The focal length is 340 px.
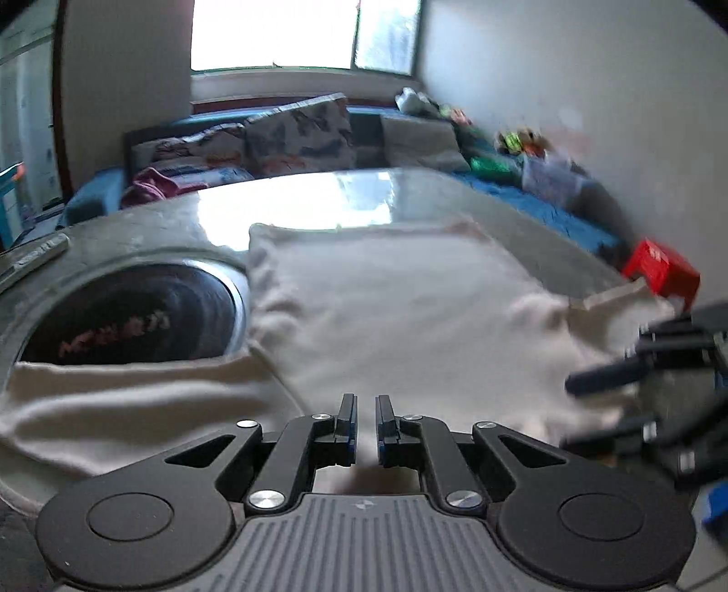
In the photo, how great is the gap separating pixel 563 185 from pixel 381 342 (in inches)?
78.41

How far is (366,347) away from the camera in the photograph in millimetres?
232

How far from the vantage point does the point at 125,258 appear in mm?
320

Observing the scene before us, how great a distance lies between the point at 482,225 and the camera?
46.4 cm

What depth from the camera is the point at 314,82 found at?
2.174m

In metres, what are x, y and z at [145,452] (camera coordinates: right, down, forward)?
(-0.129, 0.077, 0.156)

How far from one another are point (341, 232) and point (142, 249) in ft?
0.803

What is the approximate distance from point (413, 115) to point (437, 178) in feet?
6.075

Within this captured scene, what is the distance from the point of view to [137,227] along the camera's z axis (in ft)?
1.254

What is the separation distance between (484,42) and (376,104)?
106.5 centimetres

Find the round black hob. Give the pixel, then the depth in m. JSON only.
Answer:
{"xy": [128, 314], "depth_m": 0.249}

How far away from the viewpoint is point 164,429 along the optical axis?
0.546 feet

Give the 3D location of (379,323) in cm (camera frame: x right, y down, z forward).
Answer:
(0.9, 0.1, 25.5)

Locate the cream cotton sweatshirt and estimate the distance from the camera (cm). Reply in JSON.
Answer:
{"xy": [410, 319], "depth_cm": 26.3}

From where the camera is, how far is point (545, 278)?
358 millimetres

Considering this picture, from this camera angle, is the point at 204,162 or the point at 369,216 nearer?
the point at 369,216

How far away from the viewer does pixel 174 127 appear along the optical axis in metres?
1.357

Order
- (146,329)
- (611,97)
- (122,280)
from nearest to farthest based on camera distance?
(146,329) < (122,280) < (611,97)

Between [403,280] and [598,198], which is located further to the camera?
[598,198]
